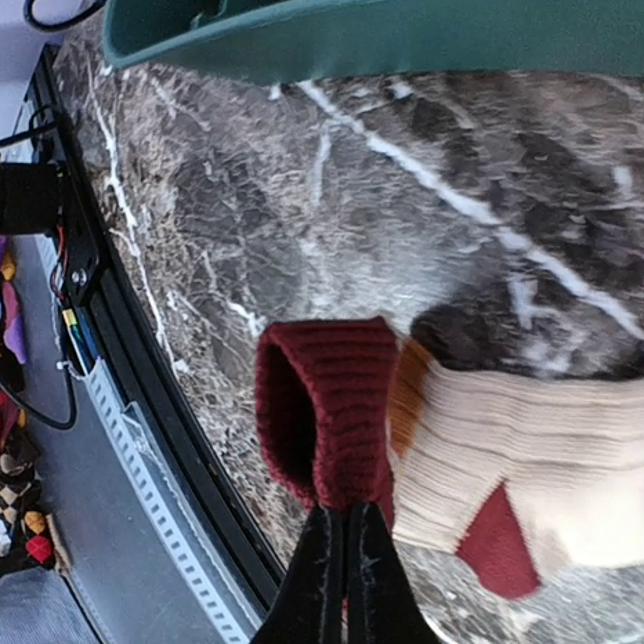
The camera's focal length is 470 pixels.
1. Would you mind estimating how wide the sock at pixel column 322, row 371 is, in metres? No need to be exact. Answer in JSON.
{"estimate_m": 0.03}
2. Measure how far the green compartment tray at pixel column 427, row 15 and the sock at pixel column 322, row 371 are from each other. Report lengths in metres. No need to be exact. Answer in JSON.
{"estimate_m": 0.09}
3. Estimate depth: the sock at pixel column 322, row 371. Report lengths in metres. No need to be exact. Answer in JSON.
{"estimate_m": 0.09}
